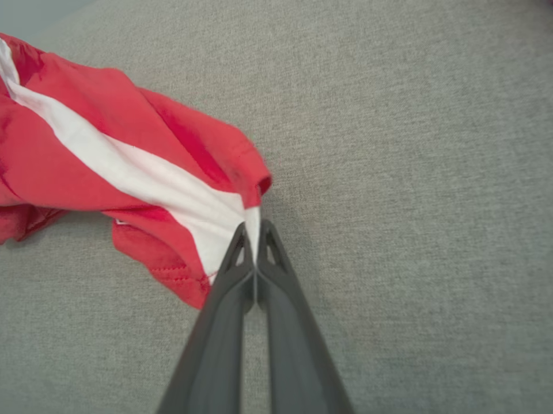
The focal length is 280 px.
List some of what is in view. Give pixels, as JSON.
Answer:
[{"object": "garment", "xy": [106, 155]}]

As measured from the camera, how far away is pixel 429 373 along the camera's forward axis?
0.366ft

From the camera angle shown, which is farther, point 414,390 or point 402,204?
point 402,204

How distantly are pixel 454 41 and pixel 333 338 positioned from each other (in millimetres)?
159

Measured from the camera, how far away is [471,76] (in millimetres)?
143

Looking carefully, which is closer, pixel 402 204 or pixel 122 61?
pixel 402 204

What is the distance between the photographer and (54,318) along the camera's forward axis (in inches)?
6.26

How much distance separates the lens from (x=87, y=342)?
0.150 m

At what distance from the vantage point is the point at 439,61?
0.491 ft

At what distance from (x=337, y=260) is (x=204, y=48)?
17.3cm

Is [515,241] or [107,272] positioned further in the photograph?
[107,272]

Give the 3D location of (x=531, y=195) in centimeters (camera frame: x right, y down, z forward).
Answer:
(10.2, -0.5, 12.2)

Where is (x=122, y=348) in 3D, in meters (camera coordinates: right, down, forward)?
(-0.083, 0.077, 0.145)

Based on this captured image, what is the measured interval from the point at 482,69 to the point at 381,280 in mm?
113

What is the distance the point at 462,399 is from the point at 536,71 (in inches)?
5.70

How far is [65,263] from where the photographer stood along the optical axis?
167 mm

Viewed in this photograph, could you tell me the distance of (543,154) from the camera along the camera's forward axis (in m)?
0.125

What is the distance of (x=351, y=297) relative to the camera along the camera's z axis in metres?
0.126
